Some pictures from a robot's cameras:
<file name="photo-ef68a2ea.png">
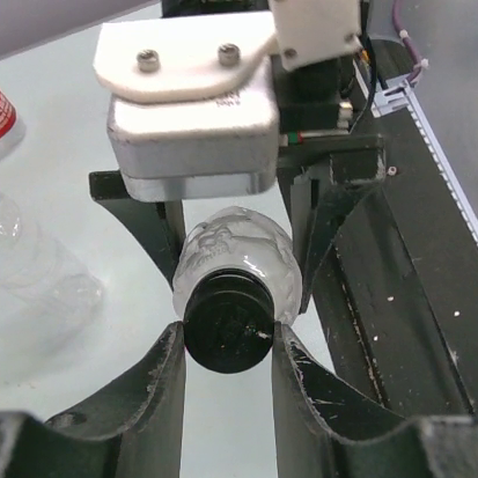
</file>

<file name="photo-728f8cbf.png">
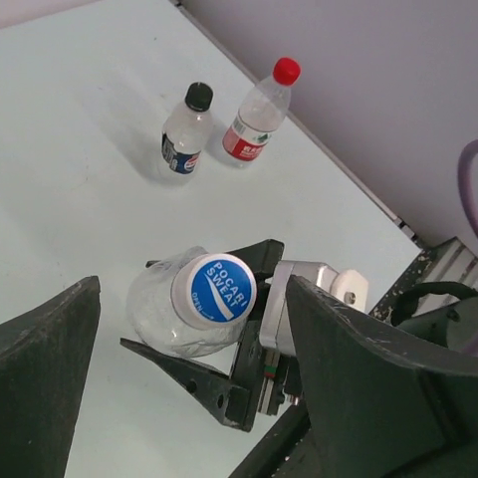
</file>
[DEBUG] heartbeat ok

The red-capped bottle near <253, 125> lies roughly 17 inches from the fingertips.
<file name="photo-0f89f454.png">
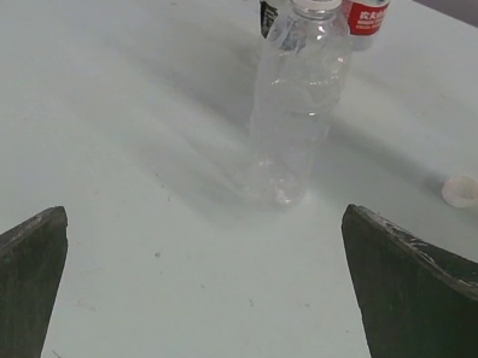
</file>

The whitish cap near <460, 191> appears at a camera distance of 17 inches.
